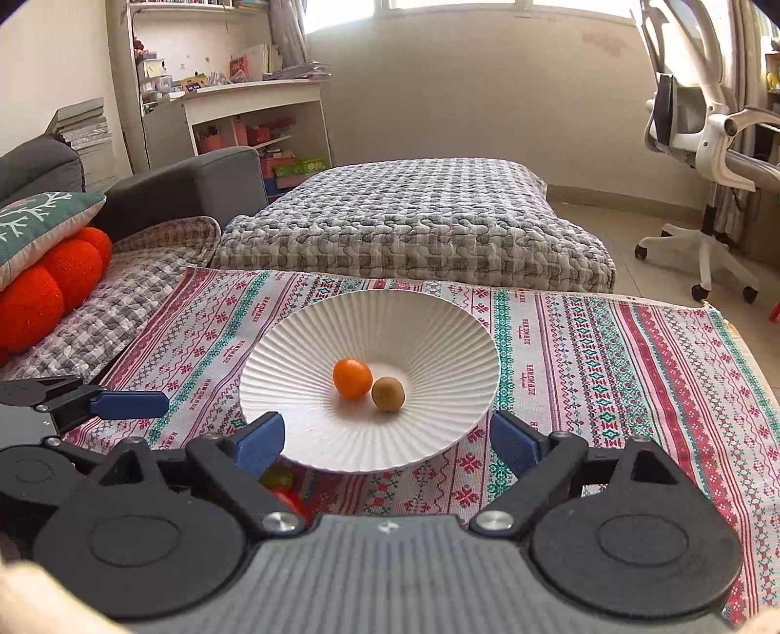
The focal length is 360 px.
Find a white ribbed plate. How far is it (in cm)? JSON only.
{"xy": [420, 340], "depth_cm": 33.2}
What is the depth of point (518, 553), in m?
0.045
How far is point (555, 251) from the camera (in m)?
0.418
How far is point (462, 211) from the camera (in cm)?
46.8
